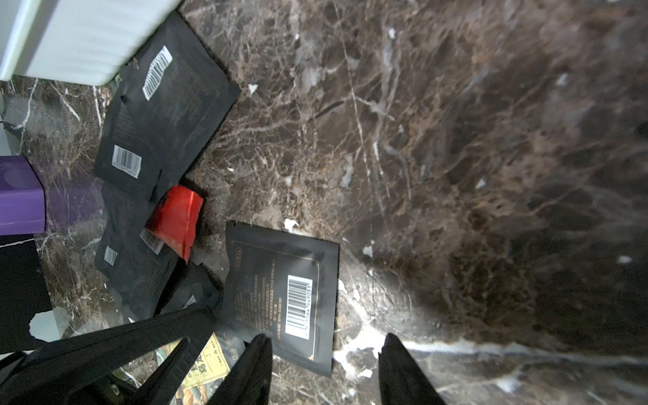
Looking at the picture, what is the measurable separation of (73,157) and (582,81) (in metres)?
0.461

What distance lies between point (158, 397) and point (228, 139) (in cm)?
13.7

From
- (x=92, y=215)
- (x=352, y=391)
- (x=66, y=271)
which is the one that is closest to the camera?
(x=352, y=391)

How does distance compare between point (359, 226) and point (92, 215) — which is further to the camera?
point (92, 215)

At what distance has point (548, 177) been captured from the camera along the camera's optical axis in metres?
0.083

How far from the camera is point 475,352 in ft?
0.333

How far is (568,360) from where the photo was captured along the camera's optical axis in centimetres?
8.7

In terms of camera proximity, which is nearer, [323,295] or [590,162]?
[590,162]

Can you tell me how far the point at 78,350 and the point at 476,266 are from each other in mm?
175

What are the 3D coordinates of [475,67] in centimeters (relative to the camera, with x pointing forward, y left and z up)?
(9.0, -5.7, 4.7)

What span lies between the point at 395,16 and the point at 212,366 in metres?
0.233

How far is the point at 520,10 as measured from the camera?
8.2 cm

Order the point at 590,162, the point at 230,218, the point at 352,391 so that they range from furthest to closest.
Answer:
the point at 230,218
the point at 352,391
the point at 590,162

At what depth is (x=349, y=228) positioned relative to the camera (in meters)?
0.123

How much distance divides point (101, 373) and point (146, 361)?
23.2 cm

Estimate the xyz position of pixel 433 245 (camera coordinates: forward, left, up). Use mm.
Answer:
(104, -49, -18)

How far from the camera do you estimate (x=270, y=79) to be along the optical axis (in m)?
0.135

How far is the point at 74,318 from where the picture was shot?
394 mm

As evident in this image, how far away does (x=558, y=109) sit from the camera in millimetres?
80

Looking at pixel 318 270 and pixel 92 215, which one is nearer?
pixel 318 270

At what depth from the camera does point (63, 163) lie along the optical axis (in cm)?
31.6

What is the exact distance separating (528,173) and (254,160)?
135 millimetres

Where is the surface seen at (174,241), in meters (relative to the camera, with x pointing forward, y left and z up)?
(0.183, 0.118, -0.029)
